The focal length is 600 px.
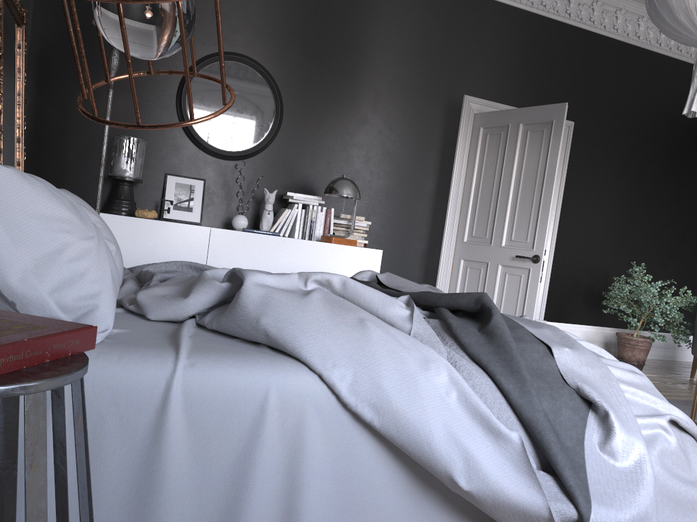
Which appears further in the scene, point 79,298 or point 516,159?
point 516,159

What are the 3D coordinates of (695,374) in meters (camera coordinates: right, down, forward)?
(3.54, 1.03, 6.16)

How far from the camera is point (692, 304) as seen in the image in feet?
20.6

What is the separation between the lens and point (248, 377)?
5.33 feet

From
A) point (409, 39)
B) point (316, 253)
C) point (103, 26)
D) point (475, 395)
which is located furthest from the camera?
point (409, 39)

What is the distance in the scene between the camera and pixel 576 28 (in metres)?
6.46

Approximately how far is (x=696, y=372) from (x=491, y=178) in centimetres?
325

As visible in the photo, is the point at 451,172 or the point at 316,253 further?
the point at 451,172

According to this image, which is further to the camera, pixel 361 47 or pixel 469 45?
pixel 469 45

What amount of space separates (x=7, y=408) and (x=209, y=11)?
15.3 ft

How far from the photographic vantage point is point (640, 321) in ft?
21.7

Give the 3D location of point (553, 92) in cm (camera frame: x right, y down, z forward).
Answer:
(219, -193, 644)

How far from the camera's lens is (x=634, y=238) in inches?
277

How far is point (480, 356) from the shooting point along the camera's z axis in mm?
1902

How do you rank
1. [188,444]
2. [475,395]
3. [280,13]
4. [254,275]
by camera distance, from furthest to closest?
[280,13] > [254,275] > [475,395] > [188,444]

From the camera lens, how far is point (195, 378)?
1.57 m

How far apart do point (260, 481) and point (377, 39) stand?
4936 mm

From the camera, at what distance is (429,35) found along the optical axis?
5868 mm

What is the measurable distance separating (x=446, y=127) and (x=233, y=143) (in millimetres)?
2150

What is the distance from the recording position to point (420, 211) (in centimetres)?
603

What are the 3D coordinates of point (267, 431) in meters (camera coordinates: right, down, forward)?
(-0.22, 0.43, 1.63)

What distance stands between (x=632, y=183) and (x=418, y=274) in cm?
290

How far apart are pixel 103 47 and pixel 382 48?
5373mm
